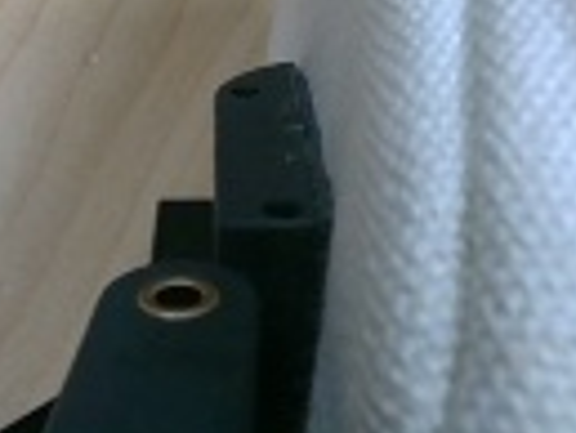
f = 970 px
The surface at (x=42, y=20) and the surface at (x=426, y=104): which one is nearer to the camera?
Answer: Of the surface at (x=42, y=20) and the surface at (x=426, y=104), the shallower in depth is the surface at (x=426, y=104).
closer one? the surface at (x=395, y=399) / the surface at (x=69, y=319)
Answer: In this photo, of the surface at (x=395, y=399) and the surface at (x=69, y=319), the one closer to the camera is the surface at (x=395, y=399).
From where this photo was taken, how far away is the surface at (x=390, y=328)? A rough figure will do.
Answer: Seen from the camera, the surface at (x=390, y=328) lies at a depth of 7 cm.
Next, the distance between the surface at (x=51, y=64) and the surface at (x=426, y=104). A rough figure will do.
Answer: Measured point to point, the surface at (x=51, y=64) and the surface at (x=426, y=104) are 16 cm apart.
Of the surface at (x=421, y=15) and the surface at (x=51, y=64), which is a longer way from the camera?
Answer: Ranking the surface at (x=421, y=15) and the surface at (x=51, y=64) by depth, the farther comes out as the surface at (x=51, y=64).
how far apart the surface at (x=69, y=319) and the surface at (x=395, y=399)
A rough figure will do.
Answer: The actual distance between the surface at (x=69, y=319) and the surface at (x=395, y=399) is close to 13 cm.
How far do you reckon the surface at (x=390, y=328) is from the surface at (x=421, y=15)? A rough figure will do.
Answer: As the crow flies, the surface at (x=390, y=328) to the surface at (x=421, y=15) is 3 cm.
